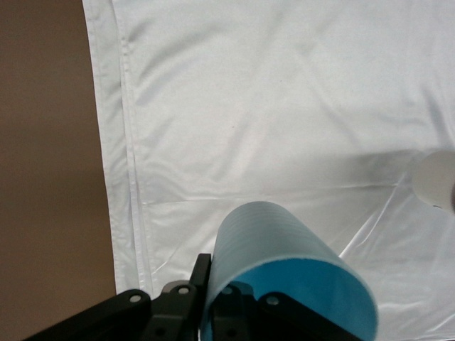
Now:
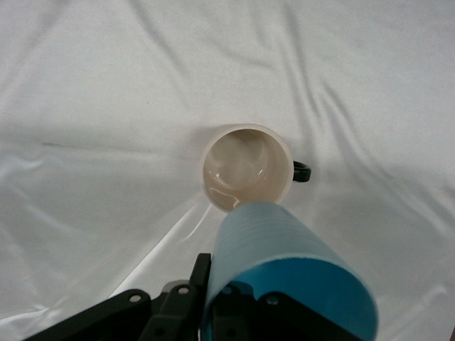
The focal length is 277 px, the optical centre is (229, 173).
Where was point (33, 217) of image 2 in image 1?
hidden
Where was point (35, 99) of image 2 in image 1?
[260, 166]
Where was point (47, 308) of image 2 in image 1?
hidden
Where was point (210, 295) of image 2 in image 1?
on the gripper
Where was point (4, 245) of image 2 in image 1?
hidden
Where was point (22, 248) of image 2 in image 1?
hidden
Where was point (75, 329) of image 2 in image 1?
on the gripper
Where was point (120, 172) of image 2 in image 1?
[316, 205]
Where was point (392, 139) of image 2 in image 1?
out of view
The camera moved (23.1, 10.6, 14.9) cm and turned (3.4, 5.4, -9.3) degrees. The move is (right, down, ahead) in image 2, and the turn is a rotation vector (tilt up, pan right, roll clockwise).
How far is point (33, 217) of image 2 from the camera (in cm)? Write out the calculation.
Match in image 1: hidden, so can't triangulate
Depth by eye ≈ 34.5 cm
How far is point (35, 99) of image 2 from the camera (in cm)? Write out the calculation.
Match in image 1: (260, 166)
Lens distortion: small
Corrected for the turn = (260, 166) rotated by (-3.4, -5.4, 9.3) degrees = (233, 185)
Disparity in x = 233 − 35 = 198 px
Pixels from centre = 233 − 229 = 4 px
Depth = (focal length × move right − pixels from centre × move ahead) / disparity = (277 × 23.1 − 4 × 14.9) / 198 = (6398.7 − 59.6) / 198 = 6339.1 / 198 = 32.0 cm
